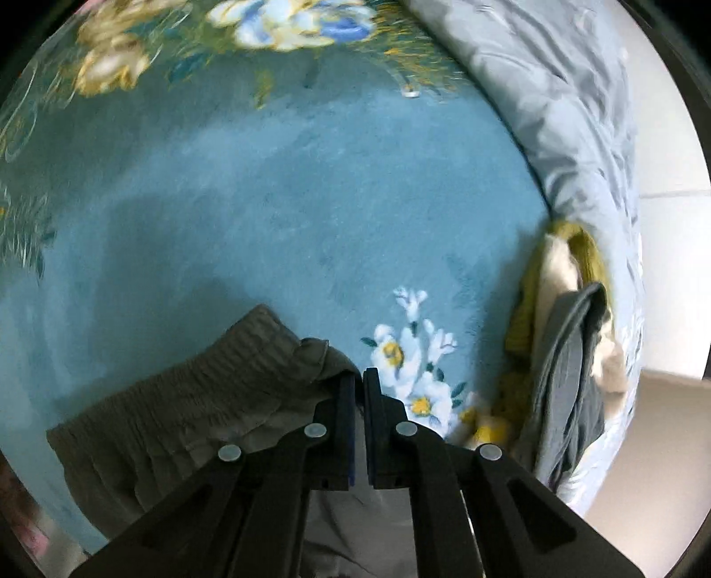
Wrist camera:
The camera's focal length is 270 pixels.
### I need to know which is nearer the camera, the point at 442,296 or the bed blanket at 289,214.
Closer: the bed blanket at 289,214

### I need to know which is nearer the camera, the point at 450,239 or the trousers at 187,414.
Closer: the trousers at 187,414

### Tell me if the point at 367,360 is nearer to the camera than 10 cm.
No

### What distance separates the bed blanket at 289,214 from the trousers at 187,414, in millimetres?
They're about 182 mm apart.

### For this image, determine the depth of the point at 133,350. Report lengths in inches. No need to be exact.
About 7 in from the camera.

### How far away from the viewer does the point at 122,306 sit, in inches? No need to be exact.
Close to 7 in.

